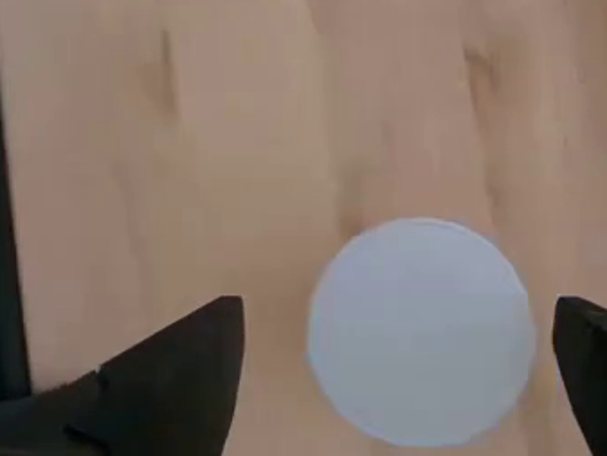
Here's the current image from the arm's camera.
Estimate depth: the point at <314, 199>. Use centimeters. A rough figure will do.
18 centimeters

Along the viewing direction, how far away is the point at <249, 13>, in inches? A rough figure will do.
7 inches

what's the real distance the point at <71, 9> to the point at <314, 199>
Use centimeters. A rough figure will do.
10 centimeters

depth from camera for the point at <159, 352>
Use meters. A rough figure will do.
0.08 meters

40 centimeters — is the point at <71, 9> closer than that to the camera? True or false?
true

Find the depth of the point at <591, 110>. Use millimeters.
173 millimeters

